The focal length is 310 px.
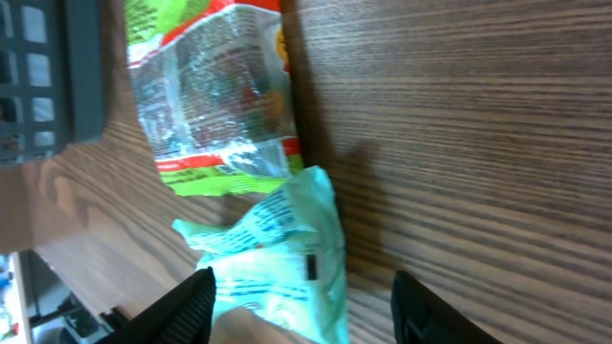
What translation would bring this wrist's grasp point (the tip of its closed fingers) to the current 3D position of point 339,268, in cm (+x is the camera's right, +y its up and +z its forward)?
(1.7, -0.9, 4.6)

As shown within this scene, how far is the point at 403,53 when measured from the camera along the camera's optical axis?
0.128 meters

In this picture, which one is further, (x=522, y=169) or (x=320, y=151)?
(x=320, y=151)

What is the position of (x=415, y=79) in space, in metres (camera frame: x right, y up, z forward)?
(0.046, 0.037, 0.126)

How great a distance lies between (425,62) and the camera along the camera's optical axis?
0.404ft

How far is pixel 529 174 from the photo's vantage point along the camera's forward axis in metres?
0.107

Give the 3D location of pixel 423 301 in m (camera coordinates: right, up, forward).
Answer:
(0.028, -0.030, 0.071)

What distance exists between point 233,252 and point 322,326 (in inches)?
2.04

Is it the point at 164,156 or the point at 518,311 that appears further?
the point at 164,156

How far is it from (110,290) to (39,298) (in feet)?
5.628

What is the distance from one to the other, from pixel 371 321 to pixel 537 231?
3.42 inches

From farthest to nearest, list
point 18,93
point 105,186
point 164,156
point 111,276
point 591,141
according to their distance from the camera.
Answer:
point 111,276
point 105,186
point 18,93
point 164,156
point 591,141

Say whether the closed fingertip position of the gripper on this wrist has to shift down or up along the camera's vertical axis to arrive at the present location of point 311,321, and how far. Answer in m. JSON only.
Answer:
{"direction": "down", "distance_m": 0.028}

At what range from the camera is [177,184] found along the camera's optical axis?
0.217 m

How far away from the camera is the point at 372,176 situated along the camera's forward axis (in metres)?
0.144

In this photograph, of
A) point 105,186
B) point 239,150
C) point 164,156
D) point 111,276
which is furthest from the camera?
point 111,276

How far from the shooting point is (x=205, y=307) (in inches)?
3.41

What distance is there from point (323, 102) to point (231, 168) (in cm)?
6.1

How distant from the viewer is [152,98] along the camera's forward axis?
19.0 cm

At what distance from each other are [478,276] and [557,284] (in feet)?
0.080

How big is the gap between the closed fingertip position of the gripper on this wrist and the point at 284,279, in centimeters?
4.0

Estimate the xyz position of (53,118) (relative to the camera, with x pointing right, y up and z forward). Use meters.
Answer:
(-0.225, 0.047, 0.277)

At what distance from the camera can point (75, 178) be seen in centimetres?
40.4

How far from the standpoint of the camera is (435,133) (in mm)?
125

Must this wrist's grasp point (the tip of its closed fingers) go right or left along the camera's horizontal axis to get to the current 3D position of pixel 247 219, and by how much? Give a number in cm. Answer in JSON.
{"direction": "left", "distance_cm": 2.5}

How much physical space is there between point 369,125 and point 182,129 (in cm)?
10.6

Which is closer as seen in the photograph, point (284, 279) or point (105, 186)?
point (284, 279)
